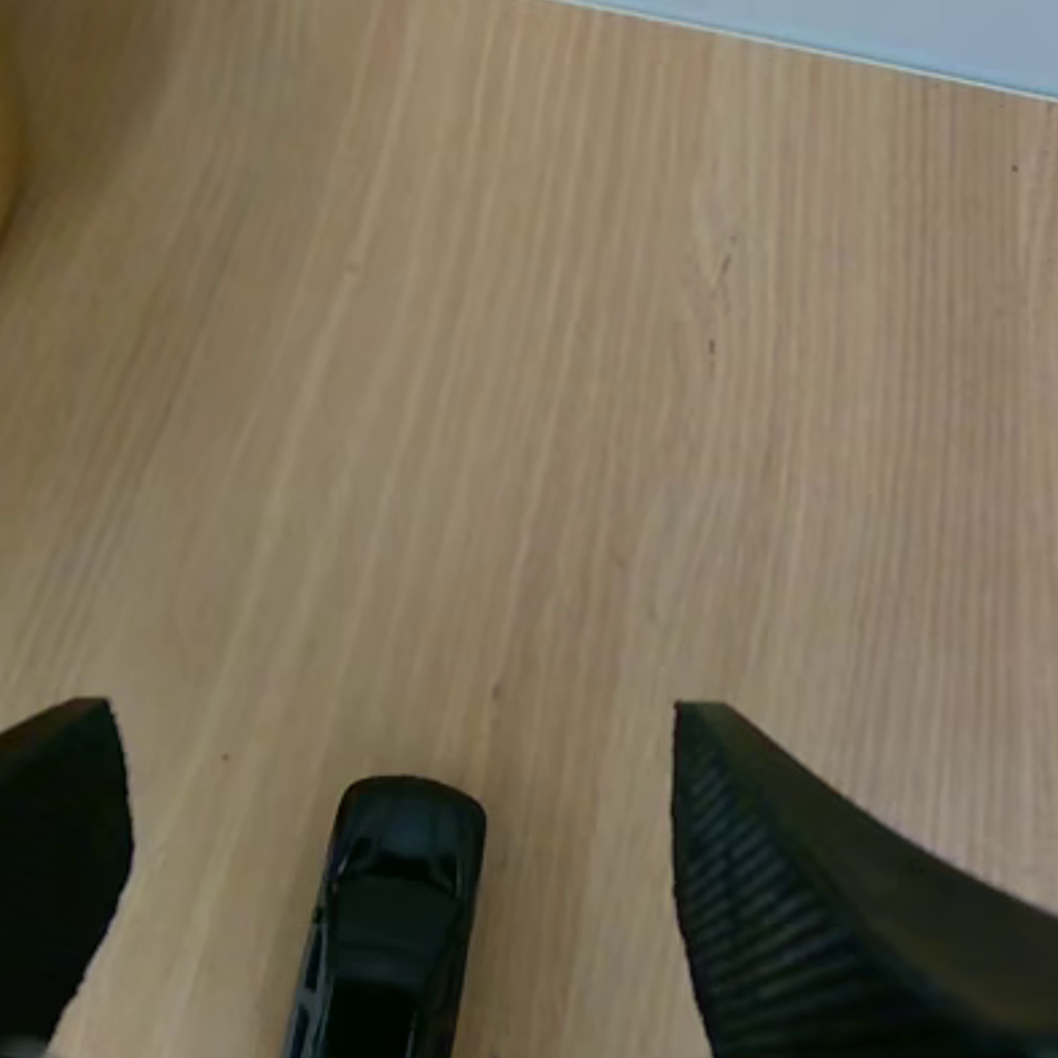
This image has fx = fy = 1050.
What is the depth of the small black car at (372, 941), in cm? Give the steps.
True span ≈ 2.6 cm
Edge pixels: (311, 929), (466, 960)
Span in pixels = √((466 - 311)² + (960 - 929)²) = 158 px
Depth = focal length × true span / span in pixels = 1050 × 2.6 / 158 = 17.3 cm
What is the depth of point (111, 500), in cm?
21.9
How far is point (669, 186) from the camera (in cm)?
26.0
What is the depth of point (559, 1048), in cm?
18.5
